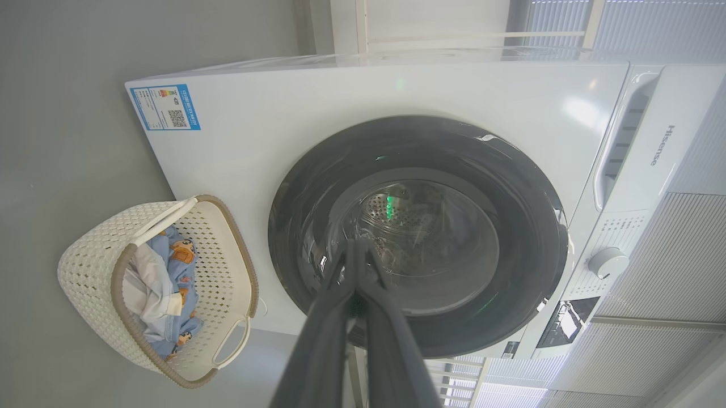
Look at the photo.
<question>Locate the detergent drawer with one point.</question>
<answer><629, 141></answer>
<question>Which is the far one, the surface at <532, 258> or the surface at <287, 20>?</question>
<answer>the surface at <287, 20></answer>
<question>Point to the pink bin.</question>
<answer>not in view</answer>
<question>Please report the distance between the lens and the surface at <585, 285>. (Unit: centimetres) Spell it out.</question>
<answer>forty-eight centimetres</answer>
